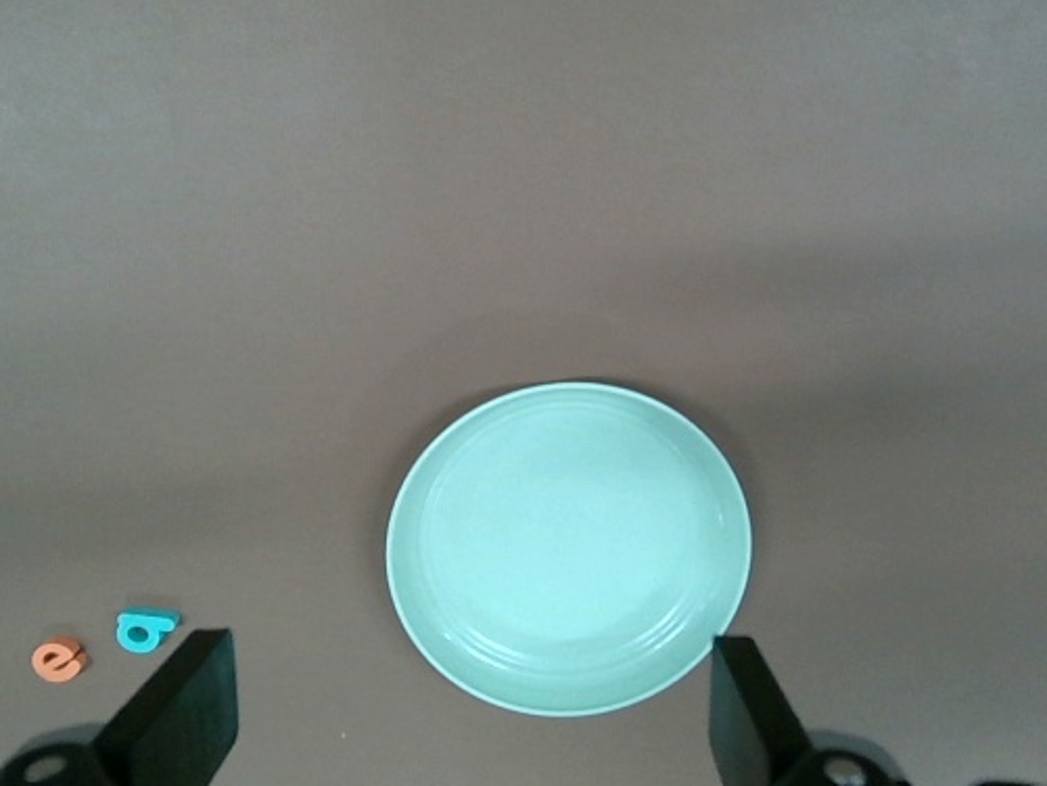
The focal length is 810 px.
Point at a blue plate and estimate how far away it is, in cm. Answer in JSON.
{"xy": [567, 555], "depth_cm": 45.9}
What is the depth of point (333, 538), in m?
0.455
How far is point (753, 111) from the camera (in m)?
0.407
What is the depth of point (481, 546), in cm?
45.5
